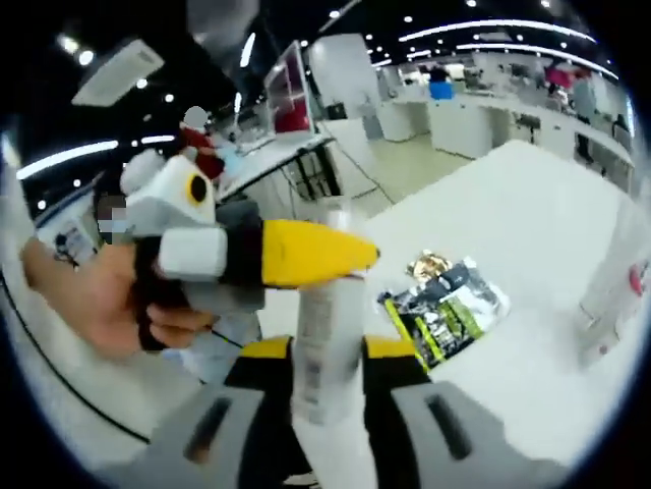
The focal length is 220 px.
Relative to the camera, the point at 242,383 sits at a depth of 6 centimeters.
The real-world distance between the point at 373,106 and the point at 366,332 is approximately 441 centimeters.
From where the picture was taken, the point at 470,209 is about 38 centimeters away.
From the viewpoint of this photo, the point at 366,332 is 26 centimeters away.
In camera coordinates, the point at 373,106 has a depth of 354 centimeters.
